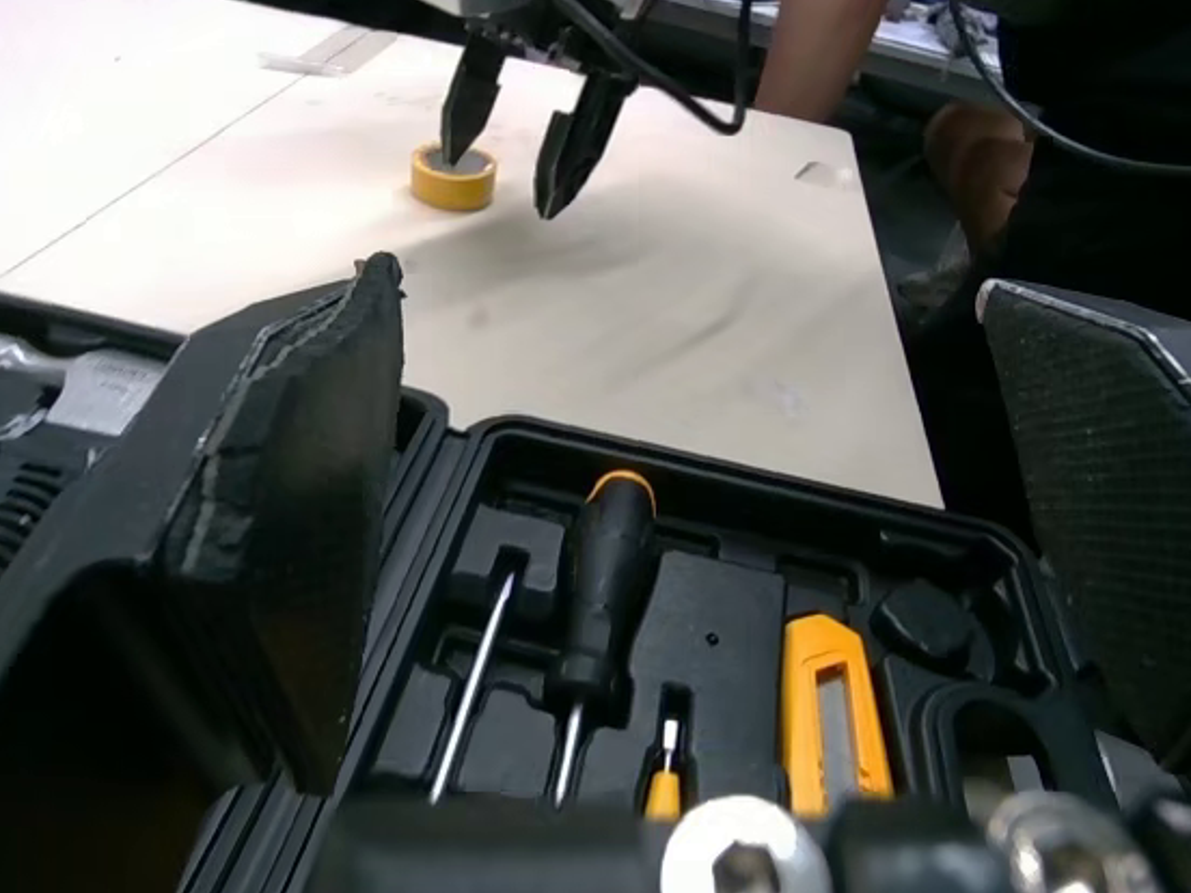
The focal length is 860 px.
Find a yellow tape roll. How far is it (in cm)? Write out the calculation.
Location: (458, 188)
Edges: (413, 174), (492, 183)
Span in the image = √((492 - 413)² + (183 - 174)²) = 80 px
Physical span ≈ 4.3 cm
Depth = focal length · physical span / span in the image = 860 · 4.3 / 80 = 46.2 cm
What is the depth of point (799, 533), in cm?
28.4
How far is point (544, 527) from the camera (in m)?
0.253
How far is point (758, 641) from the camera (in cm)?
23.8
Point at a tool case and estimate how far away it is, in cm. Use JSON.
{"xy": [199, 667], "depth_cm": 5.8}
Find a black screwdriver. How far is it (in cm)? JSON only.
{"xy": [611, 555], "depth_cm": 24.5}
